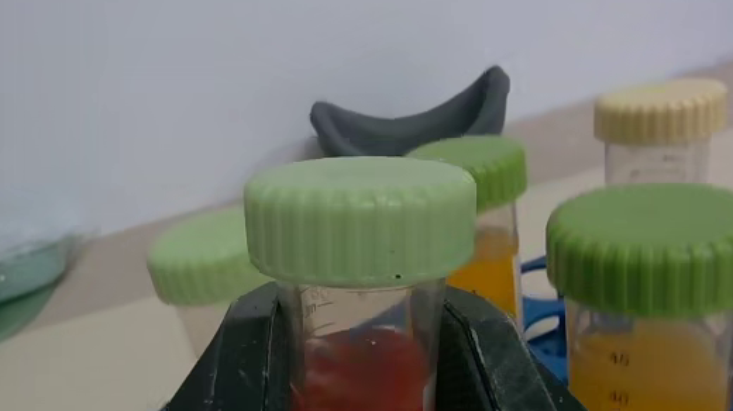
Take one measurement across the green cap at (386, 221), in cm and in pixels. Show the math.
True size ~ 3.0 cm
Edges: (247, 221), (474, 221)
Size in pixels = 474 - 247 = 227 px
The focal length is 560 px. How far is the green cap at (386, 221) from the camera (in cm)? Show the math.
Depth = focal length * true size / size in pixels = 560 * 3.0 / 227 = 7.4 cm
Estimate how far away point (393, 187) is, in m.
0.069
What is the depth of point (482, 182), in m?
0.150
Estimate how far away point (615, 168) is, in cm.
17.6
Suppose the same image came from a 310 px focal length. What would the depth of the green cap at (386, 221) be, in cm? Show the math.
Depth = focal length * true size / size in pixels = 310 * 3.0 / 227 = 4.1 cm
